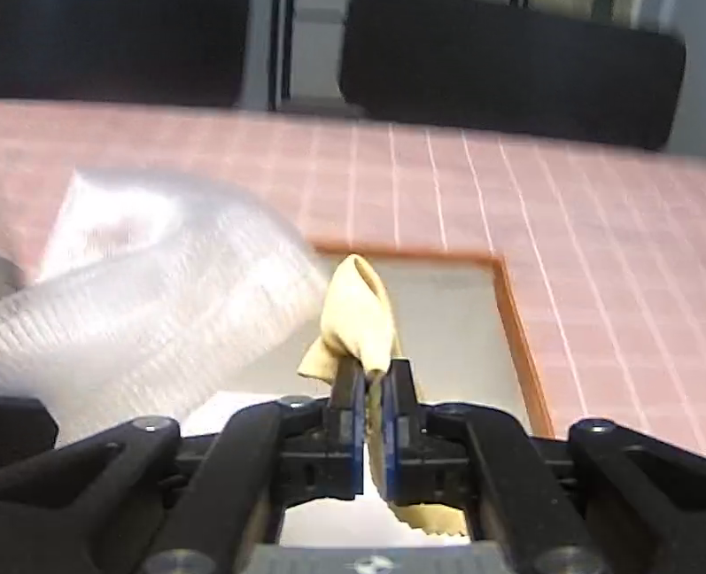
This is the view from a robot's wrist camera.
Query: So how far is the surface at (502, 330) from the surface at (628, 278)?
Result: 25.2 cm
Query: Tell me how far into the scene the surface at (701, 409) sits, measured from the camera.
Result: 39.9 cm
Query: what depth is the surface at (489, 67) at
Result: 71.7 cm
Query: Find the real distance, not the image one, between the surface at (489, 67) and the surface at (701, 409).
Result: 46.9 cm
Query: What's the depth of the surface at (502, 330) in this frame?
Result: 31.0 cm
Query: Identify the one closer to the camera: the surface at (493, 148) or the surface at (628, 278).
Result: the surface at (628, 278)
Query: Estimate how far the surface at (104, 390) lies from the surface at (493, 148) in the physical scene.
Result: 58.3 cm
